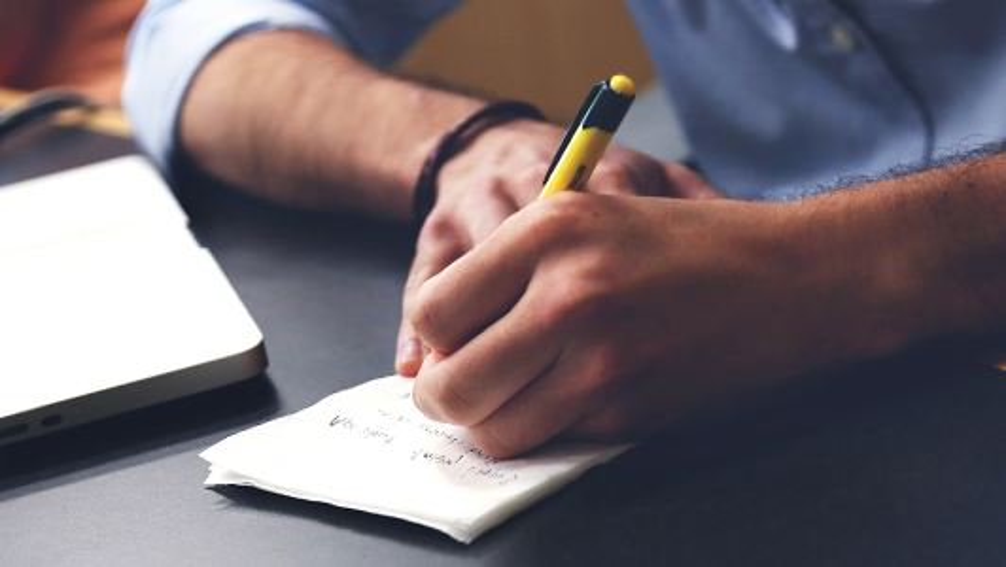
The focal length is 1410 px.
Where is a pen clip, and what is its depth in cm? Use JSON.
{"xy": [575, 127], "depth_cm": 52.2}
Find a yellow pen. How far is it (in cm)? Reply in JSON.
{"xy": [589, 135], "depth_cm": 51.6}
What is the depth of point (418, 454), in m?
0.504
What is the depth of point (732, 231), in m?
0.496
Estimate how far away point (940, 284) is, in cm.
51.1
